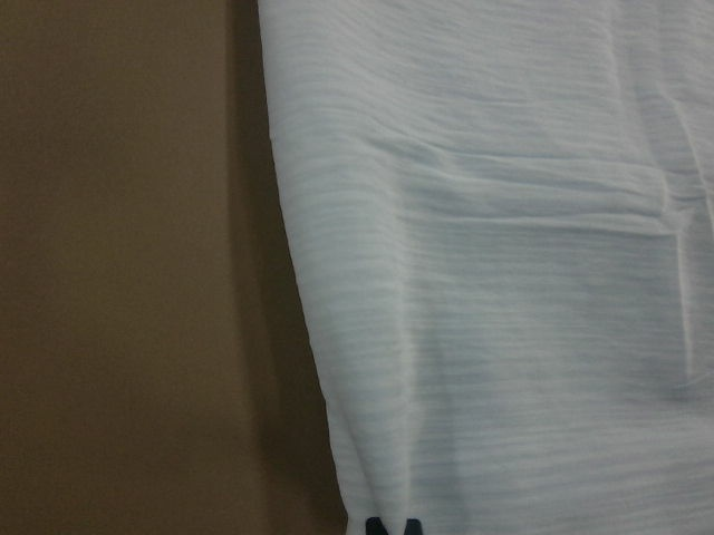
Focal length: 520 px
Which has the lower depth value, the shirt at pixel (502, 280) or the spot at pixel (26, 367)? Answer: the spot at pixel (26, 367)
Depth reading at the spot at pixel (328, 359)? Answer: 0.162 meters
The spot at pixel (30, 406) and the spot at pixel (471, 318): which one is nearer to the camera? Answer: the spot at pixel (30, 406)
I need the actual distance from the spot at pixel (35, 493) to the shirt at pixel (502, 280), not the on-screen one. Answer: 0.175 meters
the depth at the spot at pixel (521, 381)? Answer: 0.199 meters
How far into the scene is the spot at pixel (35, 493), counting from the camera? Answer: 0.156 meters
